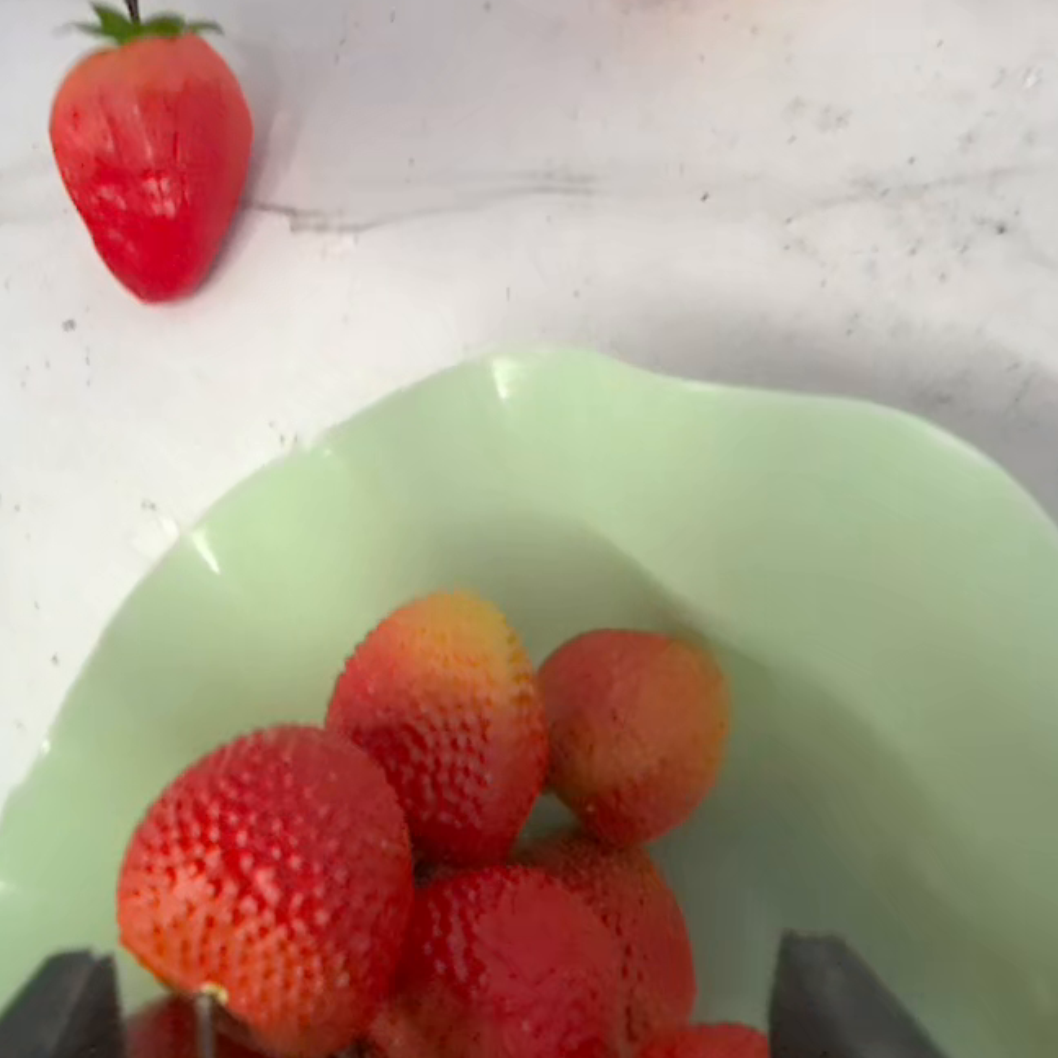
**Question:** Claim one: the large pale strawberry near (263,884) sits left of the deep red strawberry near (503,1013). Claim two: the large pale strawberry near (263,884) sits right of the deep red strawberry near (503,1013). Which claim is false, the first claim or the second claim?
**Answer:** The second claim.

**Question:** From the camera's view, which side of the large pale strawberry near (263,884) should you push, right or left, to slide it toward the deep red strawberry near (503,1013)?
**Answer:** Left.

